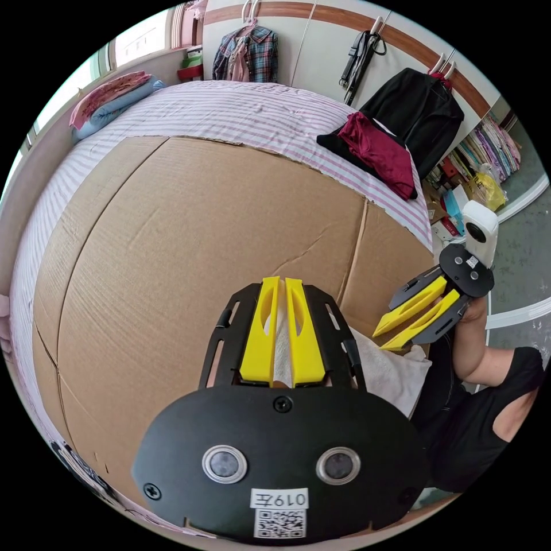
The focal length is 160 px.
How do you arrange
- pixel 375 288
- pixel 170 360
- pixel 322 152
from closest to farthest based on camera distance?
pixel 170 360 → pixel 375 288 → pixel 322 152

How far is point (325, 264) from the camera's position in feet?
1.099

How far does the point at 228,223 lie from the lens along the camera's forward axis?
12.80 inches

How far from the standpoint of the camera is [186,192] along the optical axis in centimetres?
33.0

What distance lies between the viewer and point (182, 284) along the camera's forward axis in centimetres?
28.3

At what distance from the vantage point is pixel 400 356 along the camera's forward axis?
0.300 m

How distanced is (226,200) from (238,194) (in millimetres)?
32

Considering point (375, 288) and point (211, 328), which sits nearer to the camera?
point (211, 328)

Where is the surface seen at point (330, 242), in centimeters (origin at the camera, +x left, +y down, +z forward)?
(-11.9, -8.4, 34.9)

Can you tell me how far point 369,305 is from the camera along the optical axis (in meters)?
0.332

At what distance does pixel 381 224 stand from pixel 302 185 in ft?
0.834

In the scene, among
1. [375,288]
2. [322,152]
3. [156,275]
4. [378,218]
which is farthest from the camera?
[322,152]

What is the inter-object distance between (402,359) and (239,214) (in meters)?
0.511

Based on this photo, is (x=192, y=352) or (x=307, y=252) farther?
(x=307, y=252)

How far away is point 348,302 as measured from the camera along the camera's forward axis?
325mm

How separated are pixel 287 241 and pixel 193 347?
282 millimetres

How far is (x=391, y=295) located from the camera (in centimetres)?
34.9

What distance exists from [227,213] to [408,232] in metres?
0.563

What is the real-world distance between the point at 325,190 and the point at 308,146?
0.889ft

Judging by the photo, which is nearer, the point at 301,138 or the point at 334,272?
the point at 334,272

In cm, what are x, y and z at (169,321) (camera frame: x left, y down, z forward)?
(20.9, 7.9, 26.3)

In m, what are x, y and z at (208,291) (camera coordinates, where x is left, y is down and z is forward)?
(0.132, 0.022, 0.289)

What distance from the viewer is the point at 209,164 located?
35.8 cm
